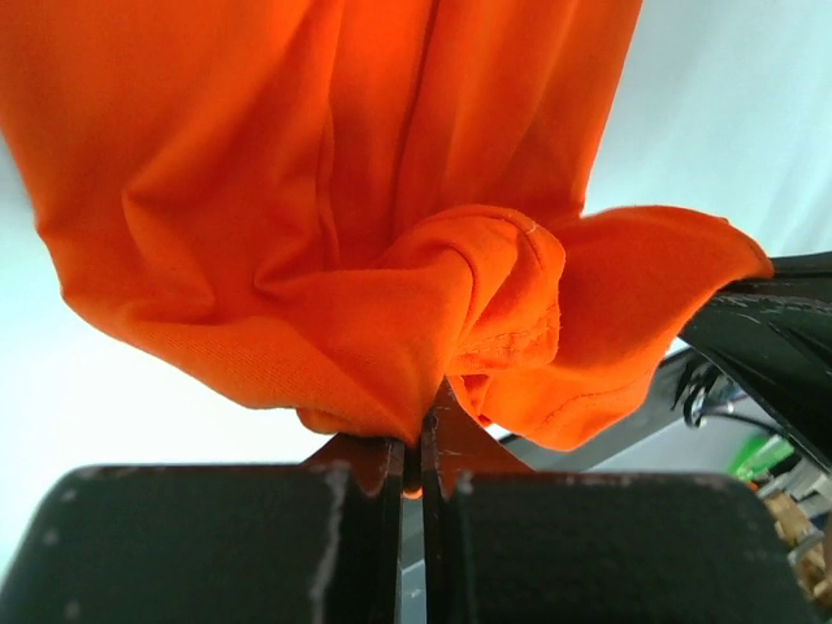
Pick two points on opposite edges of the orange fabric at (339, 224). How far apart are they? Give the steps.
Actual span ≈ 20.0 cm
Endpoints: (38, 224), (726, 224)
Span in pixels = 726 - 38 = 688 px
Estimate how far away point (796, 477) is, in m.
1.275
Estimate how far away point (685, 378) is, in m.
0.457
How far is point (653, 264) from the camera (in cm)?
15.6
